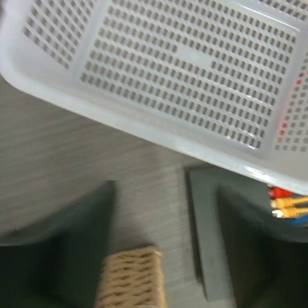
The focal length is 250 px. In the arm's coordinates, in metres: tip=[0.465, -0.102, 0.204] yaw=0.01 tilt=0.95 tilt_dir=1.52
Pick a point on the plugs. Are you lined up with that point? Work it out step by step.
Plugs: at (283, 206)
Going straight down, the gripper lands at: (152, 178)
Error right in the image ≈ 0.169 m
Error up in the image ≈ -0.036 m
Image right, in the arm's axes = (cos(yaw), sin(yaw)) = (cos(0.01), sin(0.01)) = (1.000, 0.010)
Image up, in the arm's axes = (-sin(yaw), cos(yaw)) = (-0.010, 1.000)
Move = error right × image right + error up × image up = 0.169 × (1.000, 0.010) + (-0.036) × (-0.010, 1.000) = (0.169, -0.034) m
New position = tip + move = (0.465, -0.102) + (0.169, -0.034) = (0.634, -0.136) m
Length of the move = √(0.169² + (-0.034)²) = 0.172 m
Lined up (within 0.02 m)? 0.172 ≥ 0.02, so no
